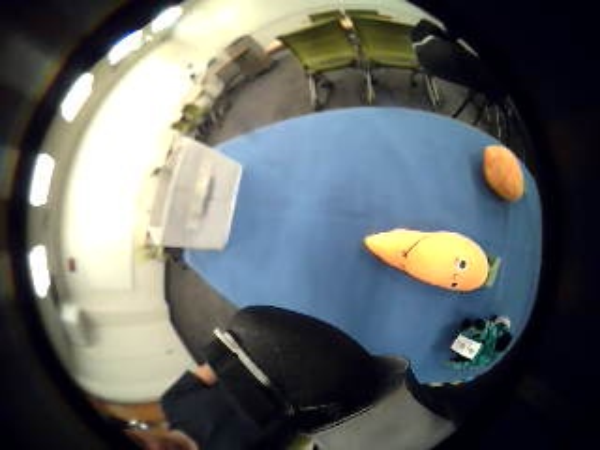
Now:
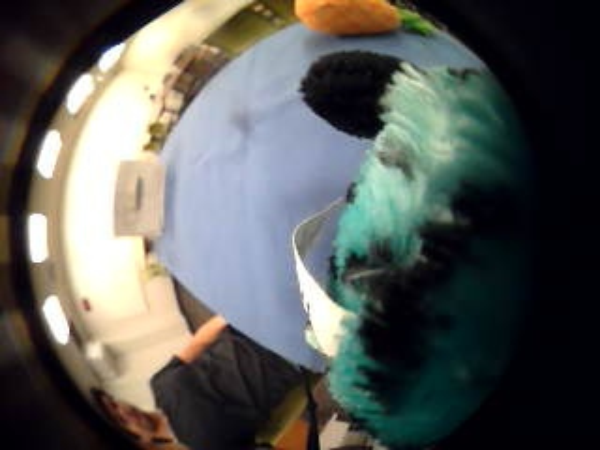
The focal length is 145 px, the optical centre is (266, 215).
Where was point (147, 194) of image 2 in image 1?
[216, 198]
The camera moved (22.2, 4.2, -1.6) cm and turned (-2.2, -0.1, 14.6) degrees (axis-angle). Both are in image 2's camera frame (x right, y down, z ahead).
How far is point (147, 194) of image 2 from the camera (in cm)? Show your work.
In image 1: (216, 198)
Lens distortion: too large to triangulate
Depth ≈ 33.7 cm
